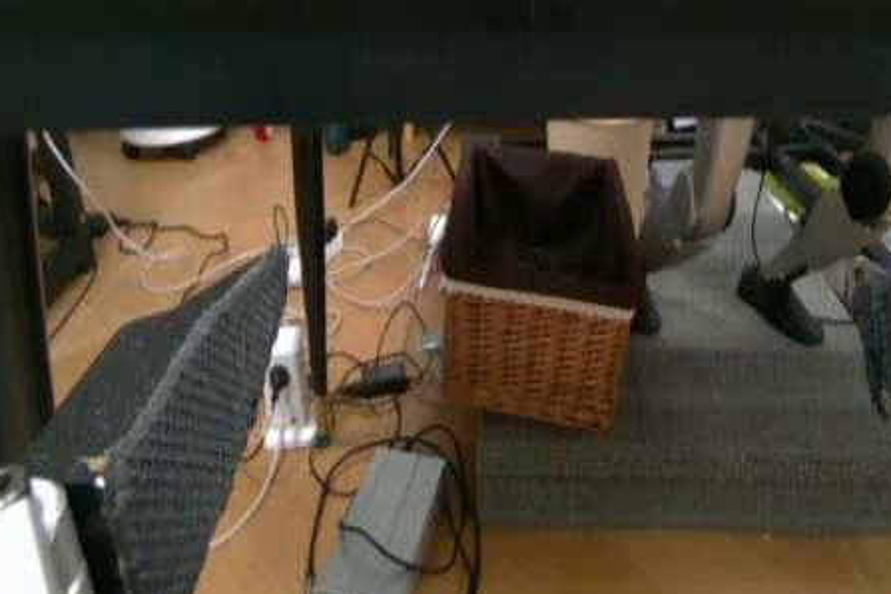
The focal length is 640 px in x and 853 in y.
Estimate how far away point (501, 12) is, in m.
0.212
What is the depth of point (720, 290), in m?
1.390
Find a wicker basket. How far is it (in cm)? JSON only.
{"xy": [527, 355], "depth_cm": 102.5}
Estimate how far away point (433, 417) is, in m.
1.267
